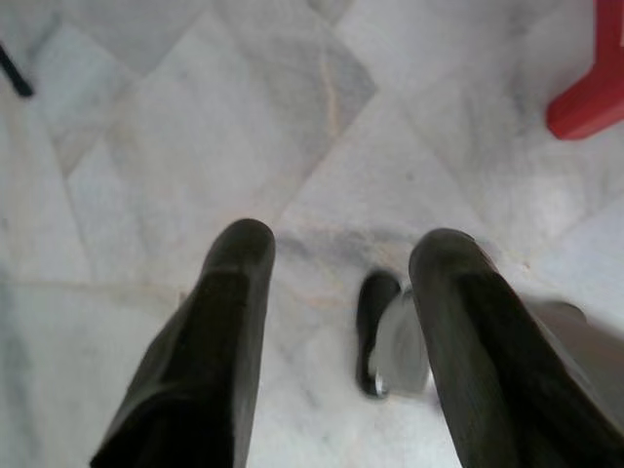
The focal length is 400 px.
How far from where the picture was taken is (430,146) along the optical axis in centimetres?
64.8

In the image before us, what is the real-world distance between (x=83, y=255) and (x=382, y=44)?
24.49 inches

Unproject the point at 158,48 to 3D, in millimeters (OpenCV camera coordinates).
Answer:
(-271, -323, 681)

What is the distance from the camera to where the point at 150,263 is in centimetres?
66.3

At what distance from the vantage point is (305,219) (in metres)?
0.651

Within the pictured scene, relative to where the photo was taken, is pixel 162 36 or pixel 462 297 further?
pixel 162 36

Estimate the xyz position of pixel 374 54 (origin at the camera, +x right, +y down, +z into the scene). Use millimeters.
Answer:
(101, -303, 661)

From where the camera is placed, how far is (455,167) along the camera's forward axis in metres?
0.644

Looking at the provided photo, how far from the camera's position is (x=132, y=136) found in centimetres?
67.5

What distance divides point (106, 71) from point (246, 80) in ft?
0.812

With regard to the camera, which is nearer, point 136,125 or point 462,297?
point 462,297

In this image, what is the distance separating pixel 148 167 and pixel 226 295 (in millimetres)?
668

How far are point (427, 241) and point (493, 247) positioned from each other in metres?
0.597

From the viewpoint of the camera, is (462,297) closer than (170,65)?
Yes

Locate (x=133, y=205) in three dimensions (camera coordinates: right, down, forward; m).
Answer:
(-0.309, -0.049, 0.670)

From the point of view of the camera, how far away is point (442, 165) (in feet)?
2.117

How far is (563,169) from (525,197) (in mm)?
78

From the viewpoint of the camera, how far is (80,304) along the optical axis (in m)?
0.665

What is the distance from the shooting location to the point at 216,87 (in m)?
0.671

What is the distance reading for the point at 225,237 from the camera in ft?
0.315

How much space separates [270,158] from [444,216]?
0.301 meters
